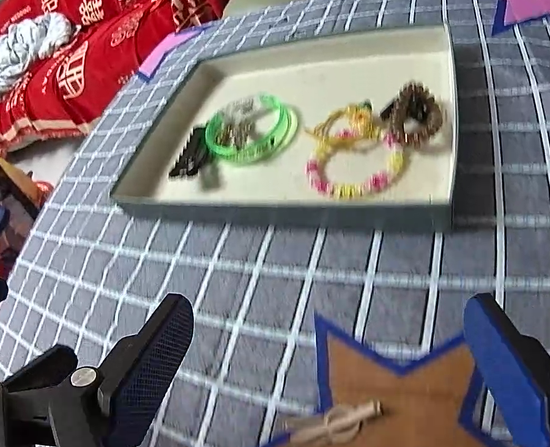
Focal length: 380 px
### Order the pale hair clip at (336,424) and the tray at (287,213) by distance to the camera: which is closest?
pale hair clip

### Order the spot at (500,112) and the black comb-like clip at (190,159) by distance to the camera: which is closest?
spot at (500,112)

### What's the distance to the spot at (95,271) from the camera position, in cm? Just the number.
33.7

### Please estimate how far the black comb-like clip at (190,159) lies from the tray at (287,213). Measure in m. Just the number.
0.131

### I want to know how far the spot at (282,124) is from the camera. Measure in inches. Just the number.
12.7

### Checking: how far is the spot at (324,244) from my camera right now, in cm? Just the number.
25.2

